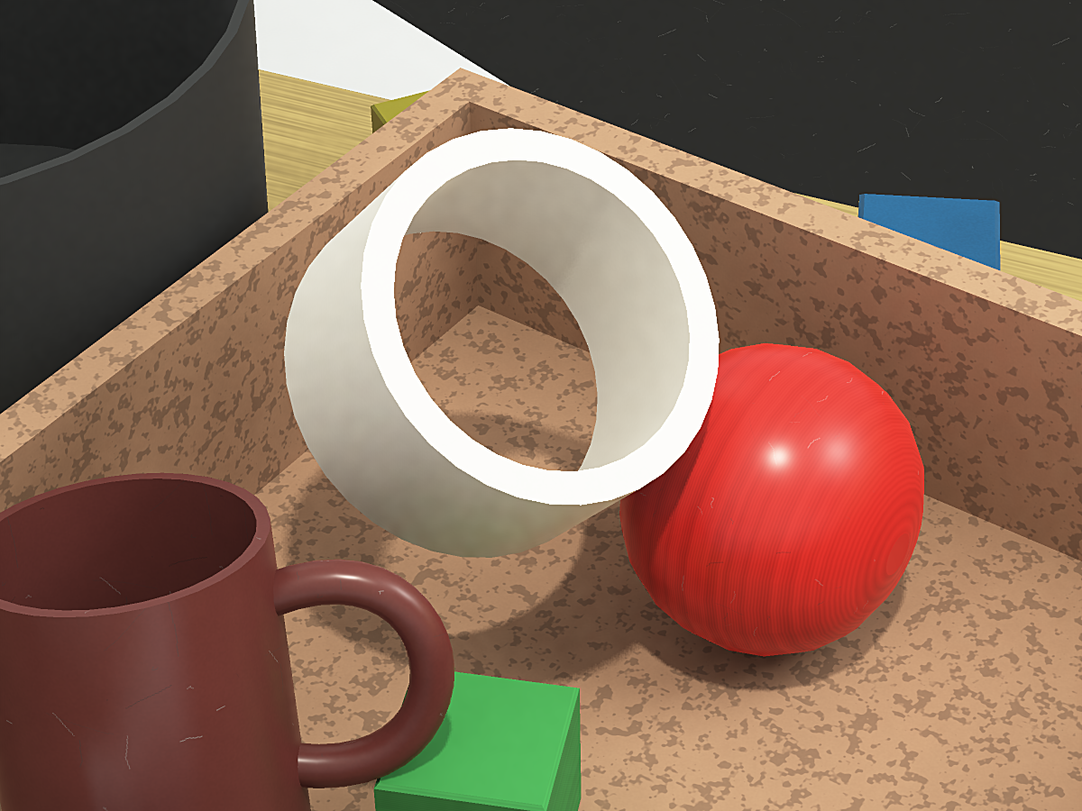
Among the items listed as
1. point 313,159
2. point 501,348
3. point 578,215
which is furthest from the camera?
point 313,159

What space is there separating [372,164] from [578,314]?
0.295ft

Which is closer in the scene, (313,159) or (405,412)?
(405,412)

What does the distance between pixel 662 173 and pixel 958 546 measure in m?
0.128

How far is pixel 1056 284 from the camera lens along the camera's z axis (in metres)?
0.833

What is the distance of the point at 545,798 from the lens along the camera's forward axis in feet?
2.038

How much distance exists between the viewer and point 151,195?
28.25 inches

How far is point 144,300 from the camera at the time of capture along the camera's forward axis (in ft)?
2.407

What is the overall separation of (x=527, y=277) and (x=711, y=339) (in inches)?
6.05

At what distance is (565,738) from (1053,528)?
16.8 cm

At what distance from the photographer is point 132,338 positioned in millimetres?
700

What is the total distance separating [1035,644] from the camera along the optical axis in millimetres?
711

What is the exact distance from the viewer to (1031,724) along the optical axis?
0.689 metres

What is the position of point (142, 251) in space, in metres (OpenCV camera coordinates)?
(-0.104, -0.040, 0.724)

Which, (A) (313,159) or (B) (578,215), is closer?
(B) (578,215)

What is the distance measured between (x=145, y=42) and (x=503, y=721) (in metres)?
0.301

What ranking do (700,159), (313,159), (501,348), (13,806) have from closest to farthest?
1. (13,806)
2. (700,159)
3. (501,348)
4. (313,159)

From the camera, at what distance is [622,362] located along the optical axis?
2.254 ft

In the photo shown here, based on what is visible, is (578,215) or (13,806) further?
(578,215)

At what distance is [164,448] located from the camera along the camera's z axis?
71.8cm

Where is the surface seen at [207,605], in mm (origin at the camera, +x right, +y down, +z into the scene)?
(-70, 42, 583)

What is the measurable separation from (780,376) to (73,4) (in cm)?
29.6

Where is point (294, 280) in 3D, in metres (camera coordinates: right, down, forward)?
(-0.066, -0.033, 0.740)
